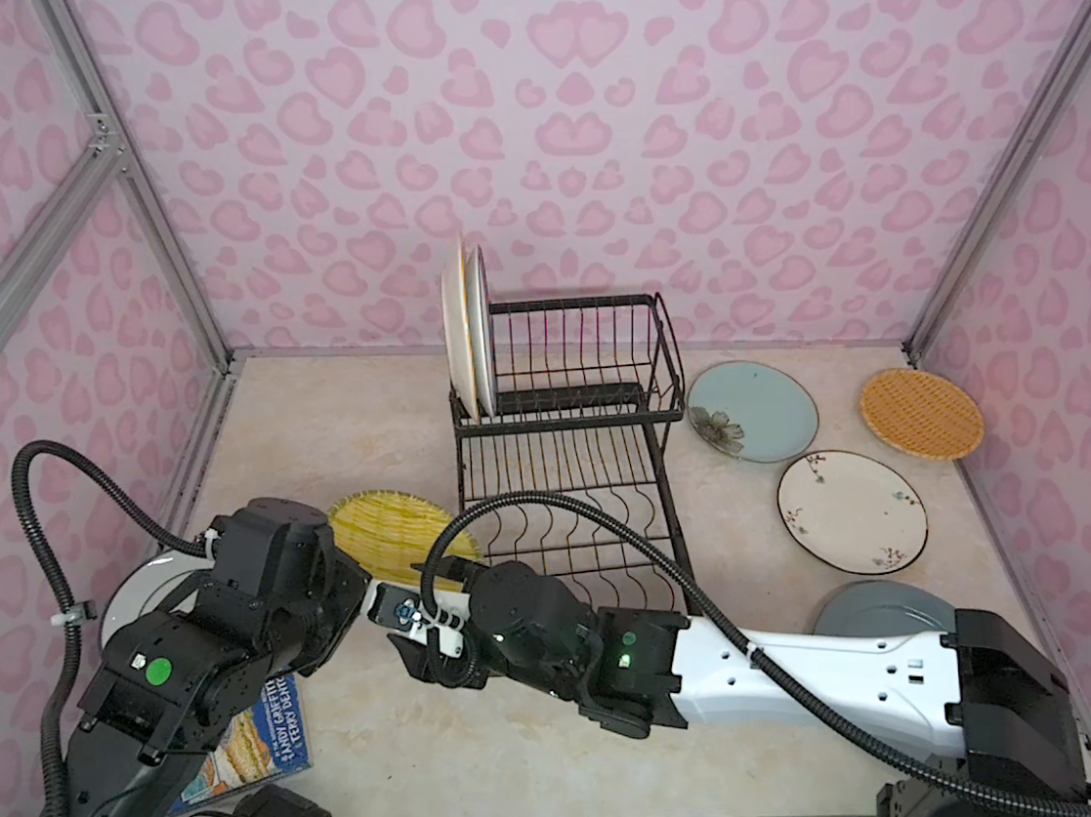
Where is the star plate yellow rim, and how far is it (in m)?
(455, 291), 0.725 m
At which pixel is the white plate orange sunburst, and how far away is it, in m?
(486, 369), 0.927 m
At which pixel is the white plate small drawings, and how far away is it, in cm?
(847, 510), 102.4 cm
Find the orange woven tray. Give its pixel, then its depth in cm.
(924, 415), 112.7 cm
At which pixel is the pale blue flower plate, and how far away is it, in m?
(756, 412), 1.132 m
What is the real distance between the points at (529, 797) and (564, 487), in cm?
39.0
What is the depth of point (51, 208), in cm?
83.2
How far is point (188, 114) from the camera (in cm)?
94.7
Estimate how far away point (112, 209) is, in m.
0.98
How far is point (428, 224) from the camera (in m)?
1.08
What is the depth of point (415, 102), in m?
0.95
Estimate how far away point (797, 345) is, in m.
1.26
